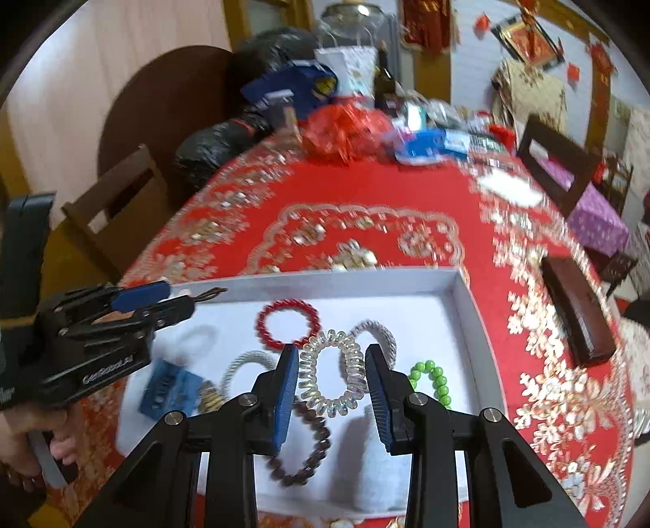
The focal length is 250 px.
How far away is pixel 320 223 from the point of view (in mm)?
364

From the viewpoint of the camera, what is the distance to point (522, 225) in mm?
323

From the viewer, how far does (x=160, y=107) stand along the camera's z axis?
0.655 m

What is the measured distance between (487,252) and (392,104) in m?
0.626

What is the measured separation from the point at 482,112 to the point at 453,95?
34.0cm

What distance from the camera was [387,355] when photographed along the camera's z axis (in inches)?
8.49

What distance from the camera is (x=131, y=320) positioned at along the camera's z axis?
4.66 inches

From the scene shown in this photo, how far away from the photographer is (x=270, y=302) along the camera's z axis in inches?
10.73

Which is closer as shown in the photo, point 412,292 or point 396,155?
point 412,292

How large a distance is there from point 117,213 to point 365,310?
81.4 centimetres

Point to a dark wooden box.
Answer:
[576, 308]

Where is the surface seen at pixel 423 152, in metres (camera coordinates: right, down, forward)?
(0.217, -0.307, 0.476)

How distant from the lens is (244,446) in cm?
5.8

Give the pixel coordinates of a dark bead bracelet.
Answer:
[302, 442]

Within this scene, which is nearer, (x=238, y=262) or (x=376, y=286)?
(x=376, y=286)

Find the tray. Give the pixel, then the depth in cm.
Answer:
(466, 308), 21.4 cm

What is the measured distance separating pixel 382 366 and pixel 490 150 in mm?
801

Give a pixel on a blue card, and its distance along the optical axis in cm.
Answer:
(168, 387), 19.1 cm

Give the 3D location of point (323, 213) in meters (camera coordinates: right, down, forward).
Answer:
(-0.005, -0.117, 0.381)

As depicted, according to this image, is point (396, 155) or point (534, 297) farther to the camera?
point (396, 155)

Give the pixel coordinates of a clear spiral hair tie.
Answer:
(329, 375)

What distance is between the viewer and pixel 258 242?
0.351m
